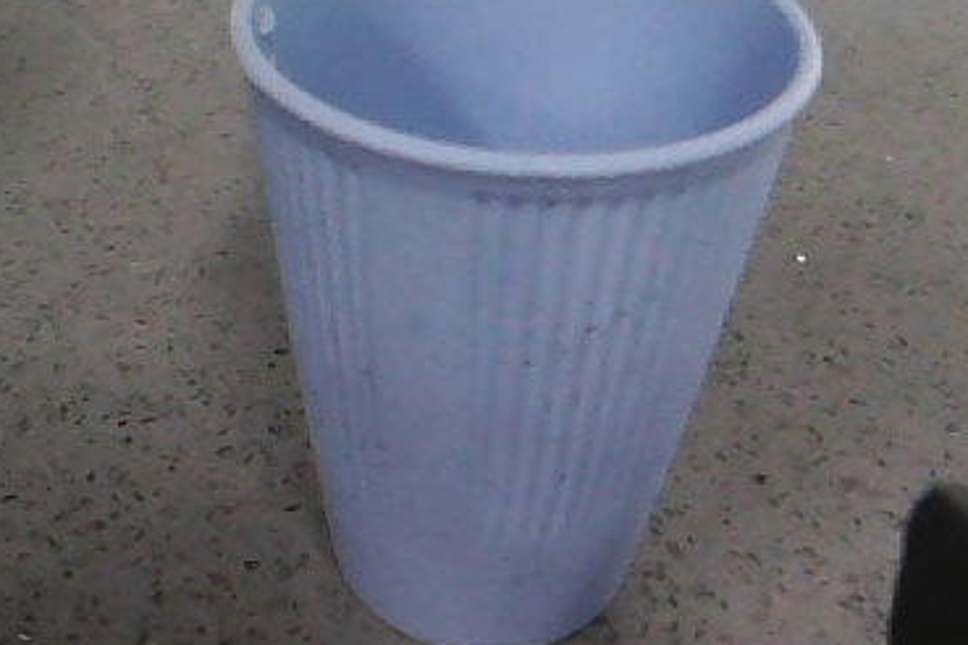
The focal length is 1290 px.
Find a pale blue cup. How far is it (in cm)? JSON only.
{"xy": [523, 273], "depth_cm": 15.6}
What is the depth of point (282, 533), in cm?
23.9
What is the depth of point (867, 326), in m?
0.301
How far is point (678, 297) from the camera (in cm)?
16.9
